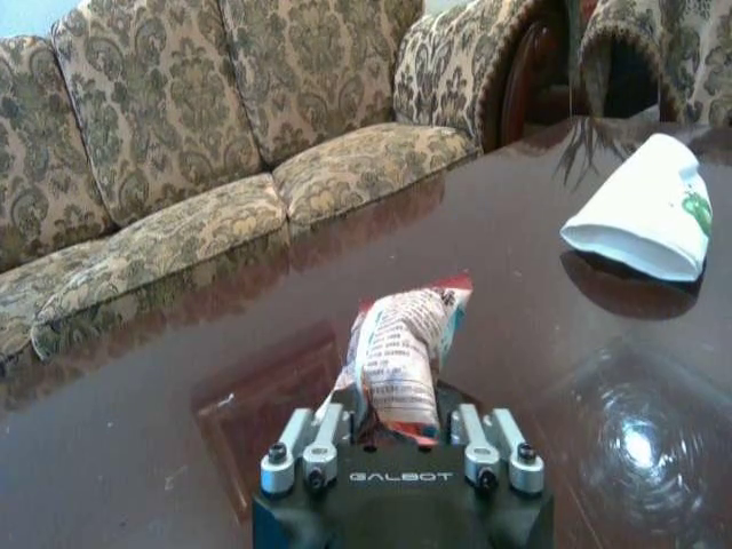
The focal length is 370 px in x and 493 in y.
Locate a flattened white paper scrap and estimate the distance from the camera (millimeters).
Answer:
[639,211], 274 millimeters

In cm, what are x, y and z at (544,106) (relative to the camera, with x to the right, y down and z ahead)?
(49.7, -36.4, 103.8)

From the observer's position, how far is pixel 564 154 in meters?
0.51

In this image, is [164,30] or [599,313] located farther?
[164,30]

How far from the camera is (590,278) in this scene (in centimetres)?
27.9

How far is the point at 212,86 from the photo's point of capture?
1293 mm

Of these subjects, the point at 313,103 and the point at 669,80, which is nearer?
the point at 669,80

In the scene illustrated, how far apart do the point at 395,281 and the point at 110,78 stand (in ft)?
4.35

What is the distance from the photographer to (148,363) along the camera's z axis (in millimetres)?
349

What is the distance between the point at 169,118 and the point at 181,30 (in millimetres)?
226

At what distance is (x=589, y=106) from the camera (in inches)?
38.17

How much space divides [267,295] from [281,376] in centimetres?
12.5

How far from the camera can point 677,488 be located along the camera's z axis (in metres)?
0.15

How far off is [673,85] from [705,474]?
0.91 m

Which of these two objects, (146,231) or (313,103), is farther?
(313,103)

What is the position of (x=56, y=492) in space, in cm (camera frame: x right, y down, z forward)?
(-21.2, 10.9, 25.1)

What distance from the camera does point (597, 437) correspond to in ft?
0.58

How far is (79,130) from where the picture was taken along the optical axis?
1214 mm
